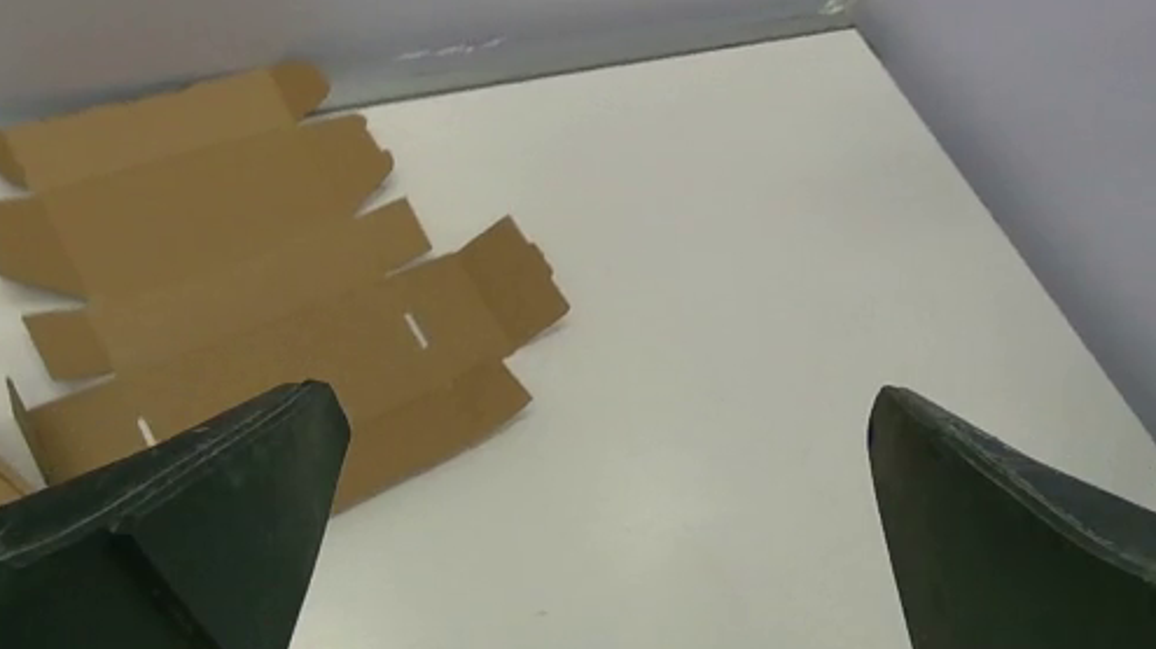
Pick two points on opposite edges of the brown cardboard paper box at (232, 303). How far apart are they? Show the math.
True size: about 30.7 cm
Endpoints: (38, 346), (524, 239)
Size in the image = sqrt((524 - 38)^2 + (346 - 239)^2) = 498 px
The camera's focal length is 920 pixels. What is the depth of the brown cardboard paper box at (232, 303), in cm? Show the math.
Depth = focal length * true size / size in the image = 920 * 30.7 / 498 = 56.7 cm
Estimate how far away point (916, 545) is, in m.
0.126
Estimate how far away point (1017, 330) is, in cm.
83.7
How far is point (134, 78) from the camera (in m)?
0.626
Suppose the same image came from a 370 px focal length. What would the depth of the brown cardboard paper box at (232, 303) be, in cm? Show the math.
Depth = focal length * true size / size in the image = 370 * 30.7 / 498 = 22.8 cm
